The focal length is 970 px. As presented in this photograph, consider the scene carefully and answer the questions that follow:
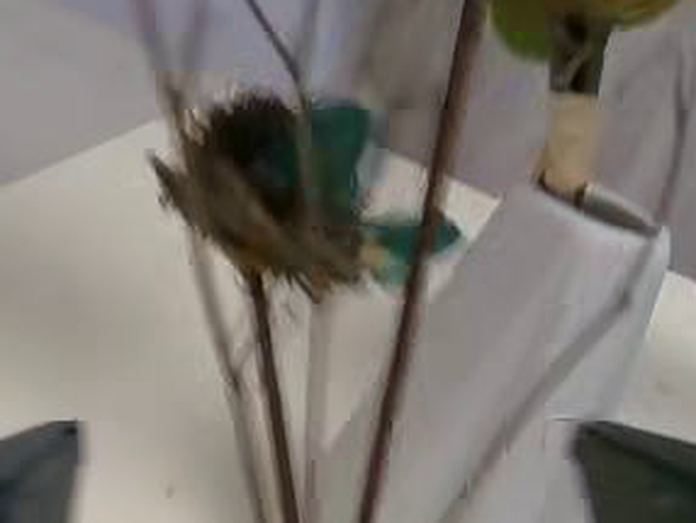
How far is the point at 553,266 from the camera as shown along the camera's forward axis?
0.748ft

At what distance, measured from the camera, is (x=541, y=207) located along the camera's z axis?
23.3 centimetres

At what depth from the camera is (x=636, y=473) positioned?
94mm

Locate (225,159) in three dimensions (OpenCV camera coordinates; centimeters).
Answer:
(-1.6, -1.3, 12.6)

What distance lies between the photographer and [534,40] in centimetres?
22.9

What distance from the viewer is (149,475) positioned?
309mm

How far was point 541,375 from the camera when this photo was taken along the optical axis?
23.2cm

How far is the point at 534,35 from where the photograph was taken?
9.01 inches

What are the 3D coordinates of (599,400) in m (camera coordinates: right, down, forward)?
(0.060, 0.034, 0.238)

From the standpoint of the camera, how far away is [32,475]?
8.0cm

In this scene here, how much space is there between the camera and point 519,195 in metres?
0.238
